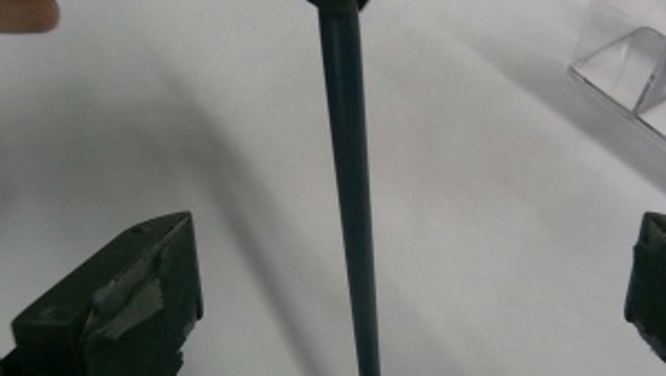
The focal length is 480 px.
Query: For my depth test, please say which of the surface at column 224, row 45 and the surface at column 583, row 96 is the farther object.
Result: The surface at column 224, row 45
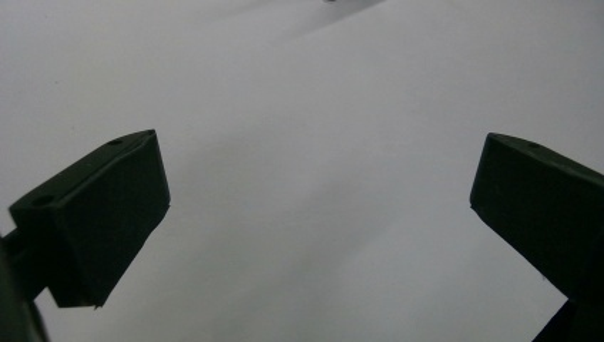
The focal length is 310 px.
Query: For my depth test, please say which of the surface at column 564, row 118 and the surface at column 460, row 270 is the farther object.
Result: The surface at column 564, row 118
